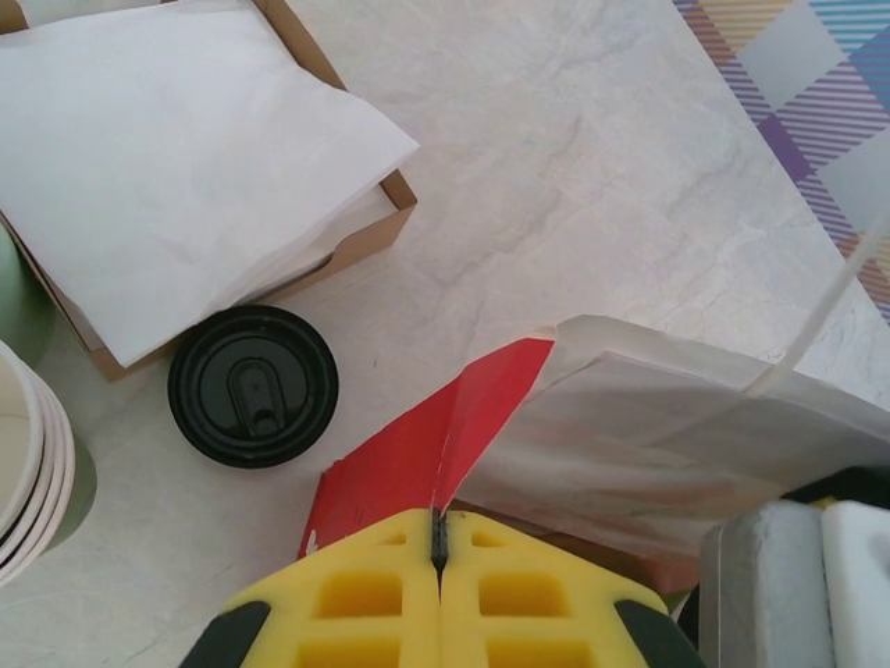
Input: Quick check: is the black lid too wide for fingers that open to 4 centimeters?
Options: No | Yes
Output: Yes
Input: Considering only the vertical axis of the image, is the cardboard box near x=376, y=237 down or up from the black lid?
Options: up | down
Output: up
